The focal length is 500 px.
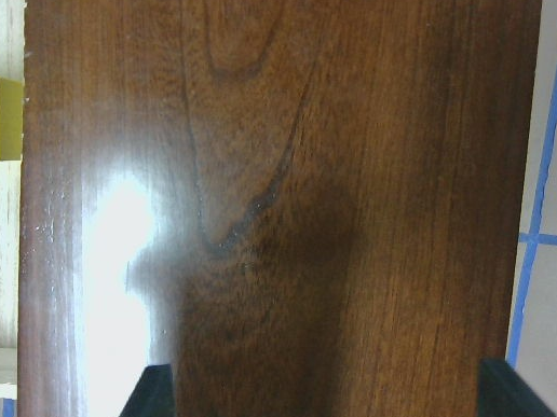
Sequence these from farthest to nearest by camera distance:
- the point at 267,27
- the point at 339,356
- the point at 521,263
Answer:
the point at 521,263
the point at 339,356
the point at 267,27

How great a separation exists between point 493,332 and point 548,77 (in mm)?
310

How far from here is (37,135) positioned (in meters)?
0.251

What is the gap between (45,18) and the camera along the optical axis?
0.244m

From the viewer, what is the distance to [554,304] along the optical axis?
19.34 inches

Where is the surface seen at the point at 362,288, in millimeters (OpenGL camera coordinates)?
(44, -42, -262)

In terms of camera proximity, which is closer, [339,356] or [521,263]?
[339,356]

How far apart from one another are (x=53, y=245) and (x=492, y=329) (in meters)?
0.233

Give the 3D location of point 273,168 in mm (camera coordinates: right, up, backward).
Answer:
(-2, 20, -254)

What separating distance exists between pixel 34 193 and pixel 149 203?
0.191 ft

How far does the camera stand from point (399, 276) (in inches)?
10.29

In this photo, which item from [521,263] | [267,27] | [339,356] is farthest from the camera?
[521,263]

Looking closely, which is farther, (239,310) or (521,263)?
(521,263)

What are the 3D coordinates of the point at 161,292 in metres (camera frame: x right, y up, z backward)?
(-0.061, -0.044, -0.262)

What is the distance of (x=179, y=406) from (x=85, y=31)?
7.82 inches

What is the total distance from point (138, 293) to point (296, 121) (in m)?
0.121

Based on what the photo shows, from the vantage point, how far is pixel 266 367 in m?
0.267

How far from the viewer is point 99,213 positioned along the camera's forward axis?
256 millimetres

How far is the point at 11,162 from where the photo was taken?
33.9 cm

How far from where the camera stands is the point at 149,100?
0.820 ft

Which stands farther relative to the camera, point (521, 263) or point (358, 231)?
point (521, 263)

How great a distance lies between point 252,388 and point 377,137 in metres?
0.147

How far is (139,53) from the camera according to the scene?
0.247m
